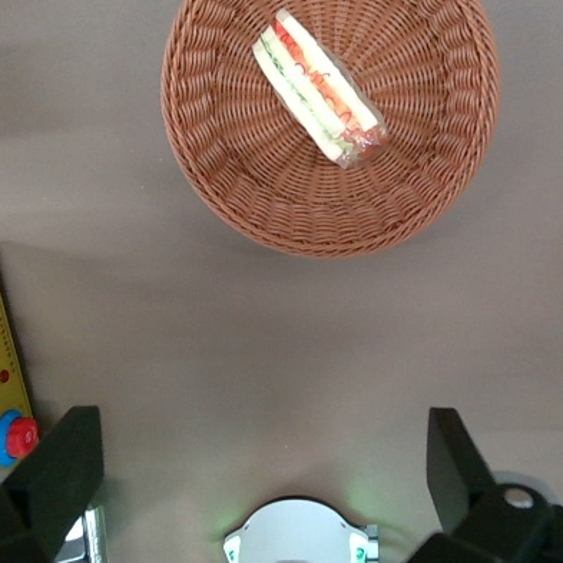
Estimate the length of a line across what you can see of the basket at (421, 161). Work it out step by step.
Real size ~ 29.0 cm
Edges: (161, 84), (497, 84)
Apparent size = 497 - 161 = 336 px
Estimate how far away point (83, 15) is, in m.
0.512
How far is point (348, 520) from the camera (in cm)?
72.6
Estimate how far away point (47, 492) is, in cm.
11.8
